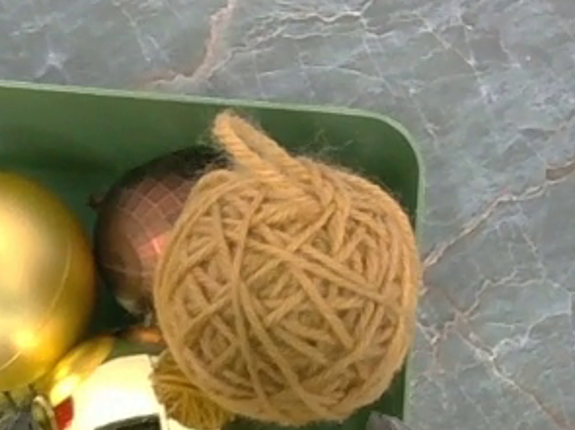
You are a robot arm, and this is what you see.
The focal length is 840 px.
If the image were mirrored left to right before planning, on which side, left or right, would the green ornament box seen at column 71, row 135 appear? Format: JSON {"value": "right"}
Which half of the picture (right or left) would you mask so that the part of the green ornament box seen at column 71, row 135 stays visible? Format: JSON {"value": "right"}
